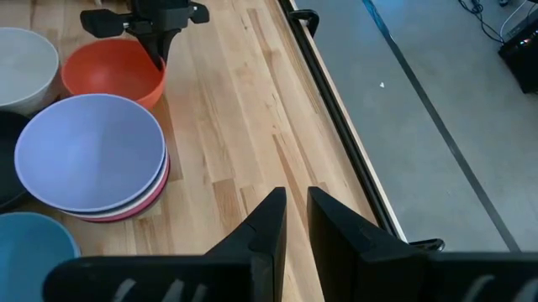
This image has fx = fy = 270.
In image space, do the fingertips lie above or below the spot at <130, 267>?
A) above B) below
A
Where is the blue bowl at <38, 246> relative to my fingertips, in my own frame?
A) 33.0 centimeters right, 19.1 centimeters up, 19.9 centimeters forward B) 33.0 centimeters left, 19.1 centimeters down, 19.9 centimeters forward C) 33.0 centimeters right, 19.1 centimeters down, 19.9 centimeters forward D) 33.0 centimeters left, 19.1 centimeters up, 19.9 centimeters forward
B
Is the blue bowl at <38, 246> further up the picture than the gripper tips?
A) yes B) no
B
